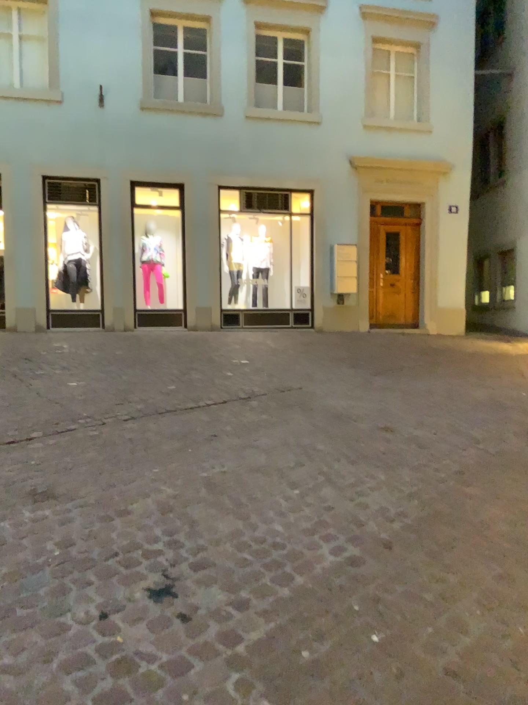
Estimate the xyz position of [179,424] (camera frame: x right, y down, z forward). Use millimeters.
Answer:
(-615, 579, 4238)

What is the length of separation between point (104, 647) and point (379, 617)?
36.9 inches

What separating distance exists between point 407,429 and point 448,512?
142 cm

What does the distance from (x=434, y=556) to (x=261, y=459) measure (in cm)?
134

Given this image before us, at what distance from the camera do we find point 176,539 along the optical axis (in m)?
2.54

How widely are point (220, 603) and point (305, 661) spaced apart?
414 mm

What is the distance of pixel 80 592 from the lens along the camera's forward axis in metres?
2.14

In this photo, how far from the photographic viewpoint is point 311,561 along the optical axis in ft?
7.91

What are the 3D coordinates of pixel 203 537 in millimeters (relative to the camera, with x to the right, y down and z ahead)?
(-264, 853, 2578)

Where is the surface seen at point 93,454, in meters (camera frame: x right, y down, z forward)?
(-1.05, 0.68, 3.58)

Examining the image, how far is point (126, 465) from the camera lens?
341 centimetres

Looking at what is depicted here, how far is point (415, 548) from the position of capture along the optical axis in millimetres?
2543

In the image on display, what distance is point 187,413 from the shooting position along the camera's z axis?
14.9 ft

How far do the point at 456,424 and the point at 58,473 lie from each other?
2.93 meters

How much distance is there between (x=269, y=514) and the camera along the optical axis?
9.27 ft

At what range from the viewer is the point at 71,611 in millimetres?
2023

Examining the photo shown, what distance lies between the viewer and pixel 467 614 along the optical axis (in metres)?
2.07
